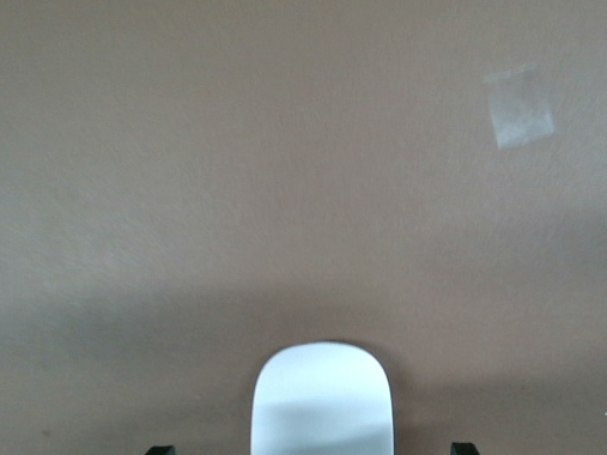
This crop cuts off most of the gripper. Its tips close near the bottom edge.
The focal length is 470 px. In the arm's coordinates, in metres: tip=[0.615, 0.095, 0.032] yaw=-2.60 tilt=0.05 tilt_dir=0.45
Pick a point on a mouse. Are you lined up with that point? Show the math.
Mouse: at (321, 450)
Going straight down, the gripper lands at: (324, 417)
Error right in the image ~ -0.002 m
Error up in the image ~ -0.015 m
Image right, in the arm's axes = (cos(yaw), sin(yaw)) = (cos(-2.60), sin(-2.60)) = (-0.857, -0.516)
Image up, in the arm's axes = (-sin(yaw), cos(yaw)) = (0.516, -0.857)
Move = error right * image right + error up * image up = -0.002 * (-0.857, -0.516) + (-0.015) * (0.516, -0.857) = (-0.006, 0.014) m
Goal = tip + move = (0.615, 0.095) + (-0.006, 0.014) = (0.609, 0.109) m
Distance to move = sqrt((-0.006)**2 + 0.014**2) = 0.015 m
Lined up (within 0.02 m)? 0.015 < 0.02, so yes
